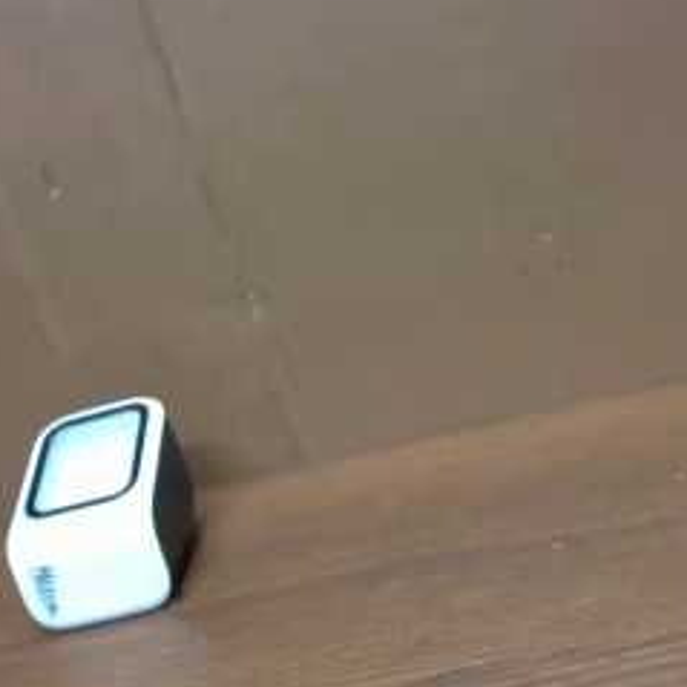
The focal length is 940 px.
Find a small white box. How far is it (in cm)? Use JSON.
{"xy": [99, 533], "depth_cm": 52.1}
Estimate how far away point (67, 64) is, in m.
0.57
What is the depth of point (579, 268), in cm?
59.1
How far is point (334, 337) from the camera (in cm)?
62.9
